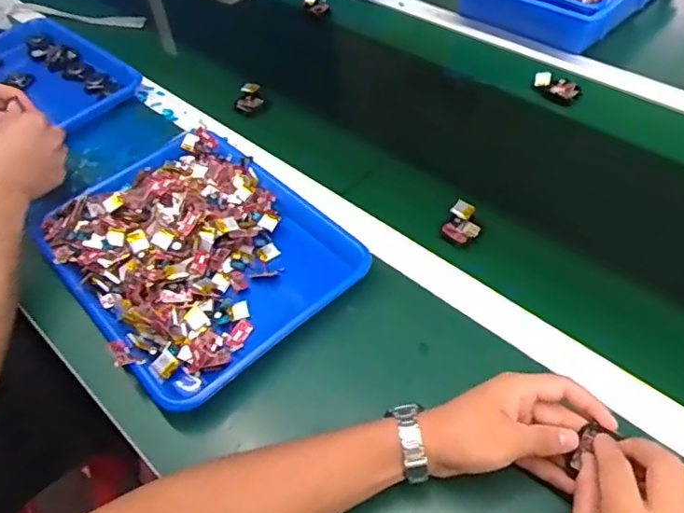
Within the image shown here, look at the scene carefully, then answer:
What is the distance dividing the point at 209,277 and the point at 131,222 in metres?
0.11

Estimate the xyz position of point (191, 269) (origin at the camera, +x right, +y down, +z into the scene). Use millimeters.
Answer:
(-154, 13, 581)

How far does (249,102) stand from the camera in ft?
2.57

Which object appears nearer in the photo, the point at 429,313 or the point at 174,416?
the point at 174,416

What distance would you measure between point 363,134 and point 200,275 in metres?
0.63

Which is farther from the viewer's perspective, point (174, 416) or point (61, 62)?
point (61, 62)

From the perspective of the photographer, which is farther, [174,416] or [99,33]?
[99,33]

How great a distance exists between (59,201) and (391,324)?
39.7cm

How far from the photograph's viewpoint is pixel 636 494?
344 millimetres

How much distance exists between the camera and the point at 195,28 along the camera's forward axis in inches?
66.14

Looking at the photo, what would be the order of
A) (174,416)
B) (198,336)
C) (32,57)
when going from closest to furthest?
(174,416) → (198,336) → (32,57)

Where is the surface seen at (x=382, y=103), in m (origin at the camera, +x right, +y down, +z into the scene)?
(0.077, -0.297, 1.096)

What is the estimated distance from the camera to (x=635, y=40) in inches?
33.53

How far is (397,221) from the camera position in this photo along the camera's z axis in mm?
1255

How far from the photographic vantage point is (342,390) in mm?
576

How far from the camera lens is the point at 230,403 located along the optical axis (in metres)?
0.52

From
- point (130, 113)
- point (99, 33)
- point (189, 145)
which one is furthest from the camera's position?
point (99, 33)

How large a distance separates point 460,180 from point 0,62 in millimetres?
887

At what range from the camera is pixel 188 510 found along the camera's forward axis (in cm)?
39.6

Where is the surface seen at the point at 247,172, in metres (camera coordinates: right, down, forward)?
(-0.110, -0.098, 0.660)

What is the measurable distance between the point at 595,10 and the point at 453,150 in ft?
1.52

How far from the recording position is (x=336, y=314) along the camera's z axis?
54.7 cm

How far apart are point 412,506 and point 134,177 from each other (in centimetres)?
48.4
